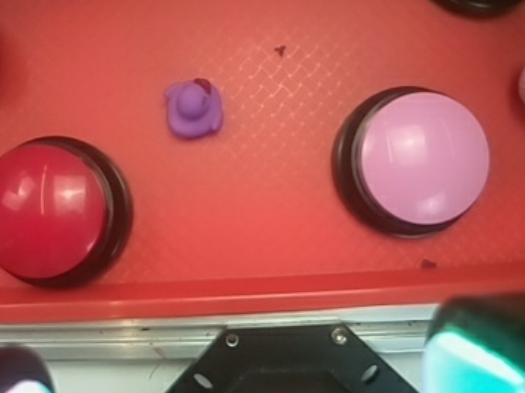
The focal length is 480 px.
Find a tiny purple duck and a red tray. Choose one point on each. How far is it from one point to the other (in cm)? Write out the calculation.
Tiny purple duck: pixel (196, 107), depth ≈ 27.9 cm
Red tray: pixel (244, 228), depth ≈ 29.0 cm
Offset across the image ≈ 7.6 cm
Depth offset = 29.0 - 27.9 = 1.1 cm
Total distance = √(offset across the image² + depth offset²) = √(7.6² + 1.1²) = 7.7 cm
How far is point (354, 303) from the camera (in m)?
0.28
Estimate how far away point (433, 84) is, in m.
0.29
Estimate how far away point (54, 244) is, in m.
0.25
